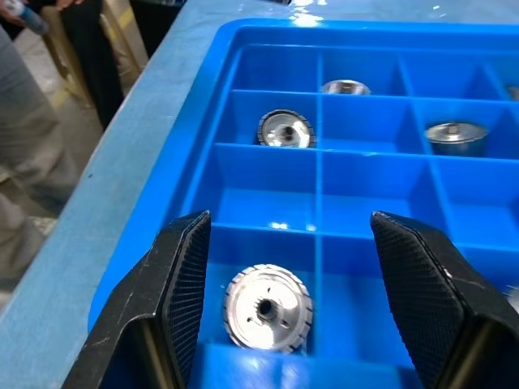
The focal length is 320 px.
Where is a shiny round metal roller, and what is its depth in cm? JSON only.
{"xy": [268, 304], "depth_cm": 12.2}
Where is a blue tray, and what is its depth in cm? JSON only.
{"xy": [290, 208], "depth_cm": 17.6}
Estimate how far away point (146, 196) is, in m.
0.115
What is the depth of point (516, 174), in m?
0.153
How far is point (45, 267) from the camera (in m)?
0.166
